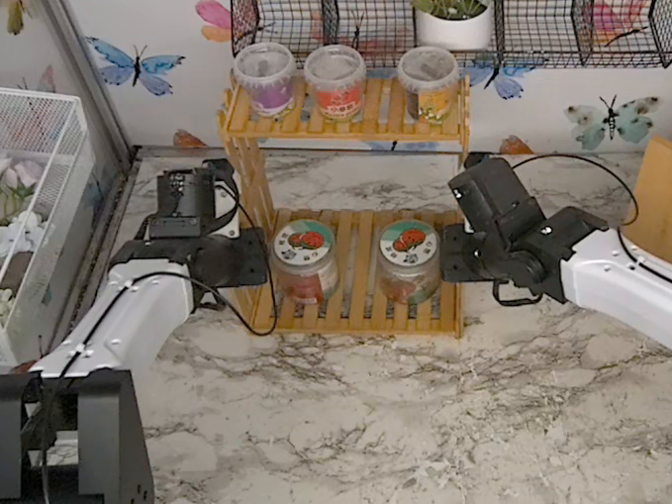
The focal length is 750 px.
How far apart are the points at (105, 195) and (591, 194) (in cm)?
79.4
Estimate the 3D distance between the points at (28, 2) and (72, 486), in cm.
78.2
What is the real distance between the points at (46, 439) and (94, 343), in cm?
6.9
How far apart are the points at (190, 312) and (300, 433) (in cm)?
33.0
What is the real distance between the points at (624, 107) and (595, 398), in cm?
47.5
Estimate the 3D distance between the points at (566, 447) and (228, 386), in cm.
44.0
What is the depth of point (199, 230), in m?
0.73
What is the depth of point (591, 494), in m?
0.88
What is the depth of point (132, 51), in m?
1.13
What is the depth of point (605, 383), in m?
0.97
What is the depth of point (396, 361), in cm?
99.2
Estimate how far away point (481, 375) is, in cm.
97.7
